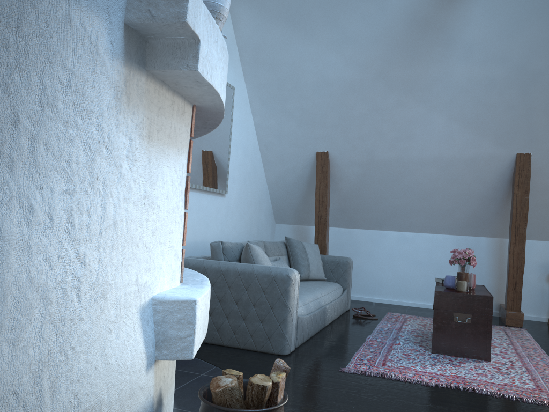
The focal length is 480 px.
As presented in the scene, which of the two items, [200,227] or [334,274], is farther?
[334,274]

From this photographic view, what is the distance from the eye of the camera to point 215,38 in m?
1.63

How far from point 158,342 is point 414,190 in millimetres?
4749

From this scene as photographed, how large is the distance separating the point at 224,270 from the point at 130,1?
243 centimetres

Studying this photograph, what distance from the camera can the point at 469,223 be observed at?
5832mm

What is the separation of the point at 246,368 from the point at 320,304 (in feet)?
4.81

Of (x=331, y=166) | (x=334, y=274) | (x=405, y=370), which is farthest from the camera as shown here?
(x=331, y=166)

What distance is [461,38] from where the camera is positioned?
459 centimetres

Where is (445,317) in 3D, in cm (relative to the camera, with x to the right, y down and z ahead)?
(133, 87, 372)

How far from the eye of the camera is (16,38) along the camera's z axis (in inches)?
42.3

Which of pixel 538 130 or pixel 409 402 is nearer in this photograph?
pixel 409 402

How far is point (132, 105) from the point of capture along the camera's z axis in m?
1.42

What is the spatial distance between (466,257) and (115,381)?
12.0 ft

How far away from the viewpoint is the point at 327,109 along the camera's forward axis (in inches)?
216

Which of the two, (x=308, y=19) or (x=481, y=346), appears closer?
(x=481, y=346)

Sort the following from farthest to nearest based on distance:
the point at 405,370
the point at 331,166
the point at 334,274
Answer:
the point at 331,166, the point at 334,274, the point at 405,370

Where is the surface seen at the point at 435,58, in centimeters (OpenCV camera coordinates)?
(161, -148, 477)

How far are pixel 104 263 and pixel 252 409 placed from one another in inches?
29.2

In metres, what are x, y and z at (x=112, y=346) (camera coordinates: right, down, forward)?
(-0.44, 0.38, 1.30)

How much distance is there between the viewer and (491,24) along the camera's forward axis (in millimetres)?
4435

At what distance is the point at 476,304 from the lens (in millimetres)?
3643

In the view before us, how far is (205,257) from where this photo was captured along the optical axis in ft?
13.3

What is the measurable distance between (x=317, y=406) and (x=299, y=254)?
9.18 feet
